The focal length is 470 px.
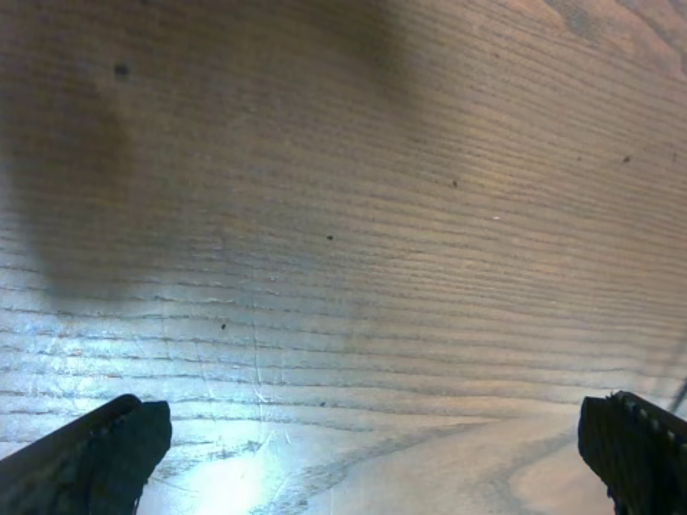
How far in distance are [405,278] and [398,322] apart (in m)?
0.019

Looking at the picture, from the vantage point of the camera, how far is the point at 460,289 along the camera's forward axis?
0.197m

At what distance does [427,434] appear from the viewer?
0.684 feet

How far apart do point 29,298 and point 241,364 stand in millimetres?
68

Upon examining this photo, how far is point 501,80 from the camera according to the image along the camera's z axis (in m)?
0.183

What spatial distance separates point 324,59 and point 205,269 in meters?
0.081

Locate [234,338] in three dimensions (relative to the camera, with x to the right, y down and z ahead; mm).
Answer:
(-38, 29, 167)

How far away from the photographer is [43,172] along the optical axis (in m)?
0.137

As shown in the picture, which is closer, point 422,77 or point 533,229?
point 422,77

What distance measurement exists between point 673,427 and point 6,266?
165 mm

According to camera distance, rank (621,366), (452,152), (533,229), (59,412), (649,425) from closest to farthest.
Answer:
(649,425) → (59,412) → (452,152) → (533,229) → (621,366)

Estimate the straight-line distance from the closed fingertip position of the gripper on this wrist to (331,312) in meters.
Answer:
0.085

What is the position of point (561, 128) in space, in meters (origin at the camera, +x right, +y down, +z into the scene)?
(0.097, -0.057, 0.199)

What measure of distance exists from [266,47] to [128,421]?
0.116 m

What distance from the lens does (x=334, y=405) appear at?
0.188 metres

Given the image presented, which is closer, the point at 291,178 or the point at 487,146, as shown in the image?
the point at 291,178

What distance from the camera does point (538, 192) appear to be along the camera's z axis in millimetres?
202

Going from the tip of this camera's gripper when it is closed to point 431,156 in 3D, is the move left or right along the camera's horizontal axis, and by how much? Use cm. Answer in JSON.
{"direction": "right", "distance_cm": 2.9}

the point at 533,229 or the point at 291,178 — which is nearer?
the point at 291,178

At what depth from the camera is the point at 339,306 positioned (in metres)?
0.179

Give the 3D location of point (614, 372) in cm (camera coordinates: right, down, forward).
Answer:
(15.1, 6.4, 24.8)

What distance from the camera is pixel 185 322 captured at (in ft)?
0.524

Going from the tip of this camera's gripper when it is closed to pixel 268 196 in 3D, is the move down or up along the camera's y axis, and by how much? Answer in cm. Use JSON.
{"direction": "up", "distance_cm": 5.5}

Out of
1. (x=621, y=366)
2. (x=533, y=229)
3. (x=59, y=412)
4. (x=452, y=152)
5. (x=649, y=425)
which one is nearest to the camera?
(x=649, y=425)

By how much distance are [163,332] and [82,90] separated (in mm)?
77

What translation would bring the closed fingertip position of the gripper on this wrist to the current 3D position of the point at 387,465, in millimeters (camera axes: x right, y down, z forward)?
(14, 58, 109)

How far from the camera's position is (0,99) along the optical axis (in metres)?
0.130
